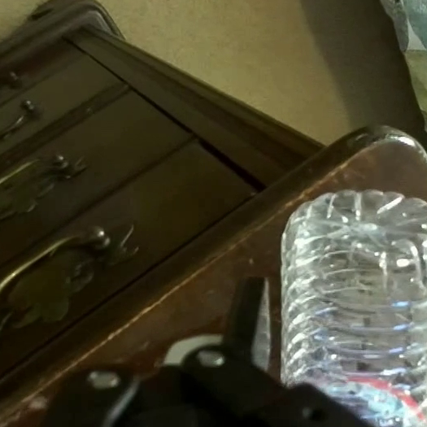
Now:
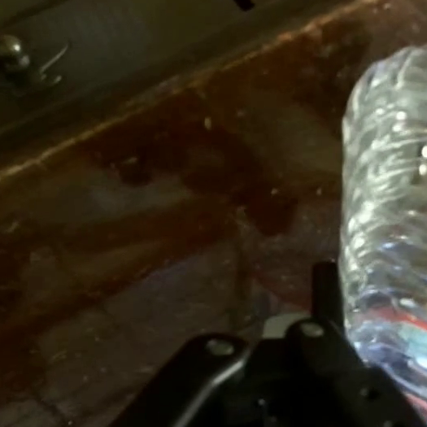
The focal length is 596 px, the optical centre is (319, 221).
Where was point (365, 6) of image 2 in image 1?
[330, 178]
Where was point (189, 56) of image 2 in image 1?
[234, 225]
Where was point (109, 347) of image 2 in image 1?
hidden
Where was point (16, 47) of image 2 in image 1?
[101, 233]
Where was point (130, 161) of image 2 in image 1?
[209, 292]
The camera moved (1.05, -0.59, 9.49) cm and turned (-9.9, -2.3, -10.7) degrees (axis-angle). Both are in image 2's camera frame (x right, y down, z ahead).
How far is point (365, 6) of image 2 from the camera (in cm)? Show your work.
Match in image 1: (330, 178)
Lens distortion: small
Without the rotation = (330, 178) rotated by (9.9, 2.3, 10.7) degrees = (372, 78)
Disparity in y = 78 - 6 = 72 px
Pixels from centre = 78 - 221 = -143 px
Depth = (focal length · move down - pixels from centre · move ahead) / disparity = (596 · (-0.59) - (-143) · 9.49) / 72 = (-351.64 - (-1357.07)) / 72 = 1005.43 / 72 = 14.0 cm
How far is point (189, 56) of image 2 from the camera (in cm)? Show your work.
Match in image 1: (234, 225)
Lens distortion: small
Without the rotation = (234, 225) rotated by (9.9, 2.3, 10.7) degrees = (267, 108)
Disparity in x = 267 - 189 = 78 px
Pixels from centre = 267 - 319 = -52 px
Depth = (focal length · move right - pixels from centre · move ahead) / disparity = (596 · 1.05 - (-52) · 9.49) / 78 = (625.8 - (-493.48)) / 78 = 1119.28 / 78 = 14.3 cm
